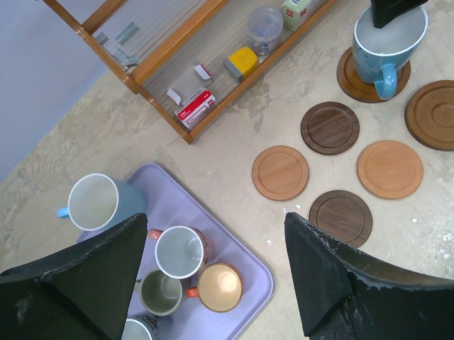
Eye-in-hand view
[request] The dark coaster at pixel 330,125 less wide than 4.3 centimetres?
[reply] no
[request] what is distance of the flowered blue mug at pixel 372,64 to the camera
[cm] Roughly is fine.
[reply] roughly 36 centimetres
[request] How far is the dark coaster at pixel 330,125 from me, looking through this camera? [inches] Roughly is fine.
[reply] roughly 17 inches
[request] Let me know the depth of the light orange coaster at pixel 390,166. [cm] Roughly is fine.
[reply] roughly 41 centimetres
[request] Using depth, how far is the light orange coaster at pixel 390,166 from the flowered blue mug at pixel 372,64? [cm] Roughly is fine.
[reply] roughly 15 centimetres
